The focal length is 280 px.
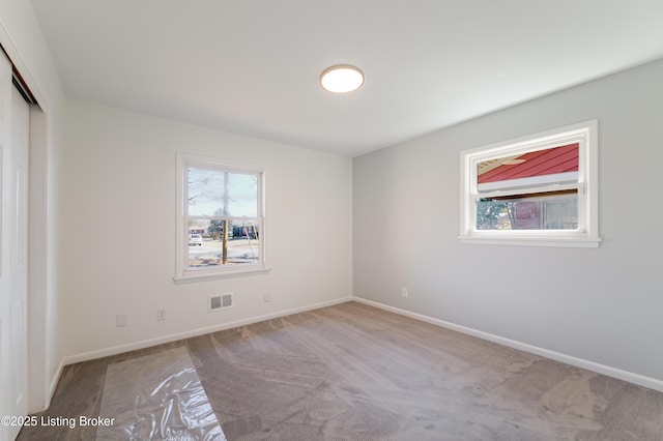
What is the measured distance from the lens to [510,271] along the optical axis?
302 cm

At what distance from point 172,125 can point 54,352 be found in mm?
2405

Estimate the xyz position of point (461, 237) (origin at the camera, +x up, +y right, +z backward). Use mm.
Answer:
(-207, 1574, -3414)

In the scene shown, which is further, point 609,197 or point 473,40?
point 609,197

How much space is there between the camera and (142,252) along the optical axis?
305cm

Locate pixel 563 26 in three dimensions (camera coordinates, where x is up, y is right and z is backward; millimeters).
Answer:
(1249, 1489, -1814)

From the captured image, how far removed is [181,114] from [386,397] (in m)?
3.39

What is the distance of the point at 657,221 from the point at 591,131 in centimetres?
88

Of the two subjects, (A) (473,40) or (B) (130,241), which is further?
(B) (130,241)

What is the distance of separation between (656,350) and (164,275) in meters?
4.52

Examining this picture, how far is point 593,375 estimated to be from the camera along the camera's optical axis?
2398 millimetres

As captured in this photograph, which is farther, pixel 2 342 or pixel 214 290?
pixel 214 290

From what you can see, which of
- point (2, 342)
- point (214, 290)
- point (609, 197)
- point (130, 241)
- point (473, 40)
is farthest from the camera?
point (214, 290)

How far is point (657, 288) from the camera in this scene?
2.20m

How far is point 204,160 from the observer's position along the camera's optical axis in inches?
136

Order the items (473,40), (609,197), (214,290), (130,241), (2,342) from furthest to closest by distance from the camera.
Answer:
1. (214,290)
2. (130,241)
3. (609,197)
4. (473,40)
5. (2,342)

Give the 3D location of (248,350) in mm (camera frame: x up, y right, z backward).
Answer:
(-1354, -868, -2938)

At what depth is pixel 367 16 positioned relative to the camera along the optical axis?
1.72 m

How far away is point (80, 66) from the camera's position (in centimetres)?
222

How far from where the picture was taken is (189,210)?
3.42 m

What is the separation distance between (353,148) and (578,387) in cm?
367

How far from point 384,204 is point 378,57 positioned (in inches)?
98.8

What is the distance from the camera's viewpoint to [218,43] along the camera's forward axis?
1.97 meters
